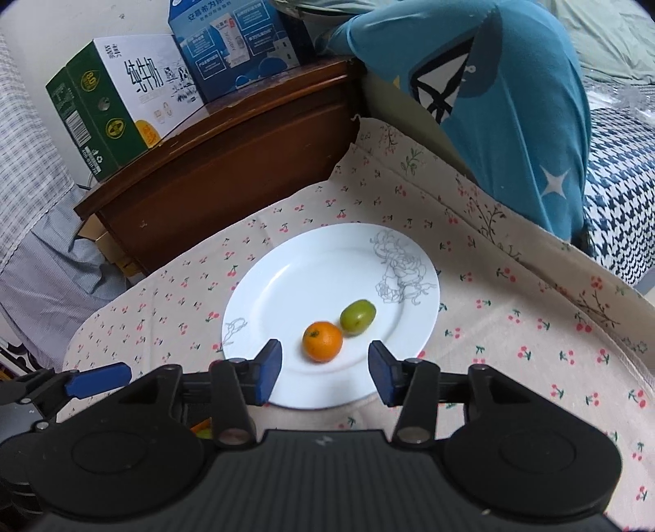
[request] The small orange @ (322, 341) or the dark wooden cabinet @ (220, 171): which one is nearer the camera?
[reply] the small orange
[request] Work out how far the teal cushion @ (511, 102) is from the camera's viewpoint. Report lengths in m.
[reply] ~0.132 metres
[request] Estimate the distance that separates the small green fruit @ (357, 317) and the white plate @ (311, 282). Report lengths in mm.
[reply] ~84 millimetres
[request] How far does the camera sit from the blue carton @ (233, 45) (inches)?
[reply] ~17.8 inches
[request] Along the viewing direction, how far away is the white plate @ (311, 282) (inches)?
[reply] ~12.0 inches
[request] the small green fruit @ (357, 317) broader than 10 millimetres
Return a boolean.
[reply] true
